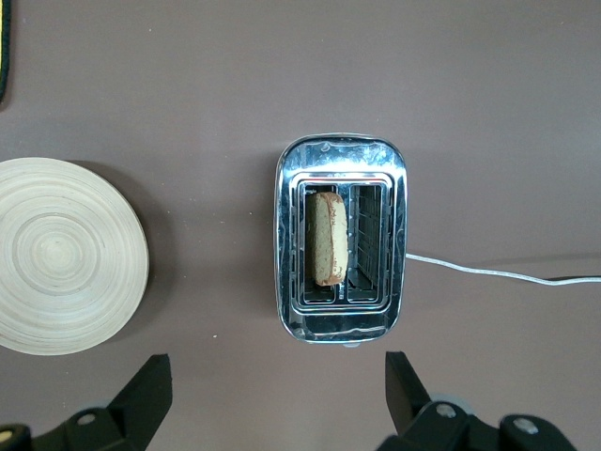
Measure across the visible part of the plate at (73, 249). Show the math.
True span ~ 28.9 cm
Opposite edges: (74, 164), (74, 351)
Span in pixels = 351 - 164 = 187 px
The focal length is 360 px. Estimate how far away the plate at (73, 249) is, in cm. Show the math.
Distance = focal length * true span / span in pixels = 360 * 28.9 / 187 = 55.6 cm
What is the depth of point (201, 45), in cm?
54.4
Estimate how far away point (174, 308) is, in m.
0.602
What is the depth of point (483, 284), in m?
0.630
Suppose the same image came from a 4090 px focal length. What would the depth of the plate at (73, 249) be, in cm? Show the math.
Distance = focal length * true span / span in pixels = 4090 * 28.9 / 187 = 632.1 cm
